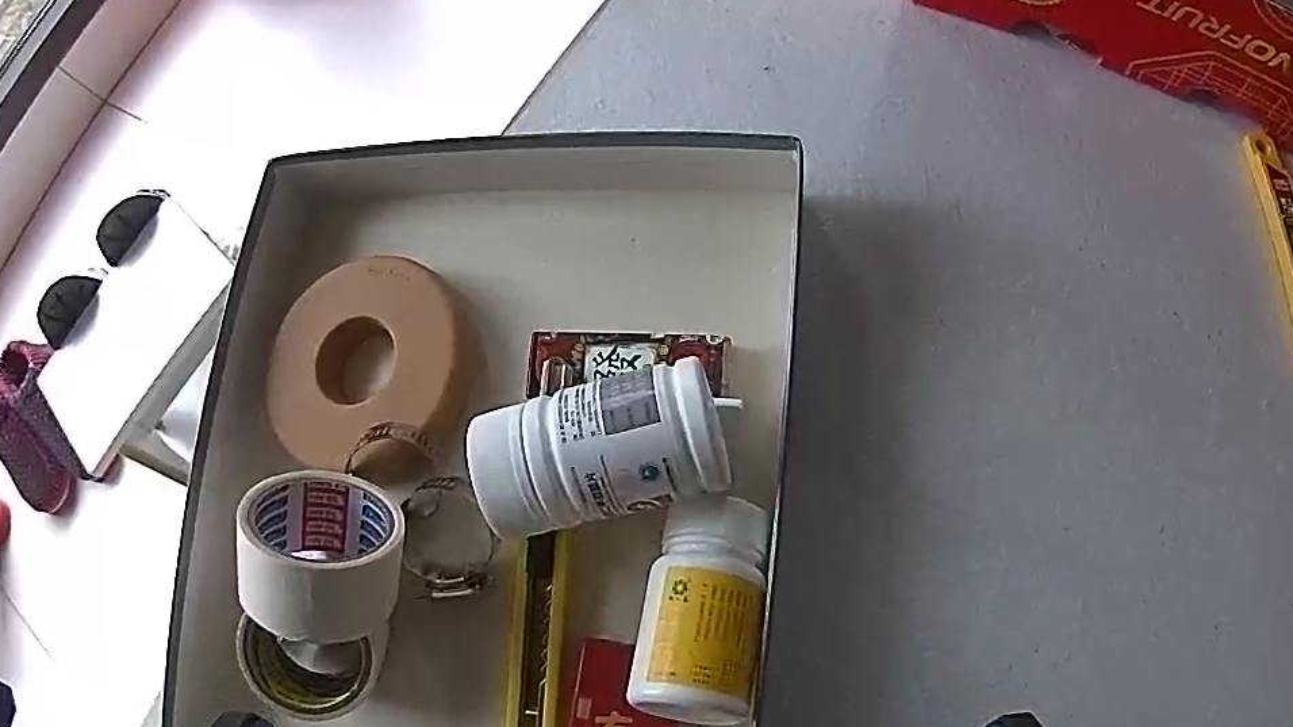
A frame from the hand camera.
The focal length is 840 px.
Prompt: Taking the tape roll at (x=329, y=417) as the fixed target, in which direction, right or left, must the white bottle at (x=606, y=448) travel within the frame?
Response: left

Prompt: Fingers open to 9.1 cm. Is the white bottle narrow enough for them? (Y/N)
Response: Y

